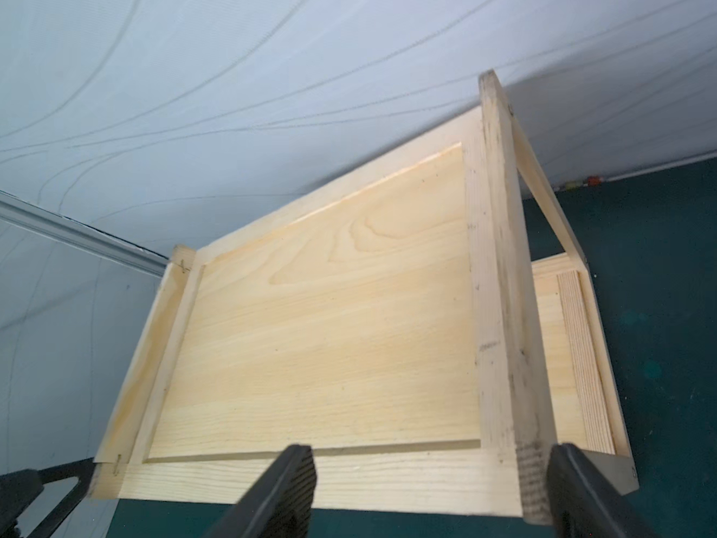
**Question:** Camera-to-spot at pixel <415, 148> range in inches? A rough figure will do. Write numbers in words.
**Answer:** Nine inches.

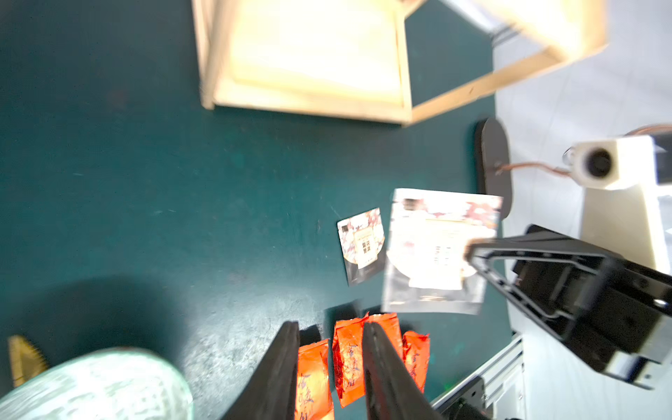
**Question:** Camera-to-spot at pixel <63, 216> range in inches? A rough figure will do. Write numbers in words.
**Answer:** Seven inches.

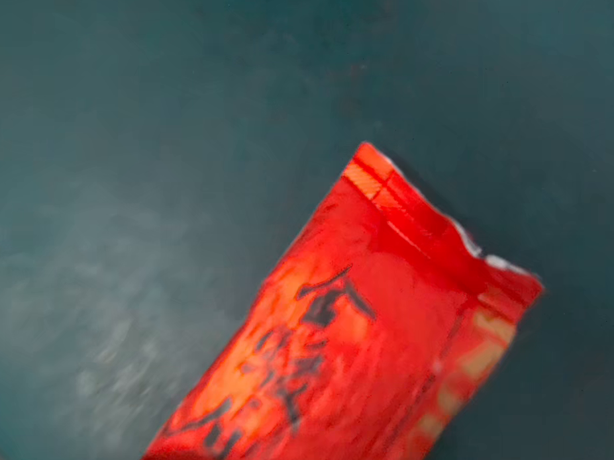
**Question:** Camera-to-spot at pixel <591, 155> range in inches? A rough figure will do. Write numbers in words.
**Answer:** Five inches.

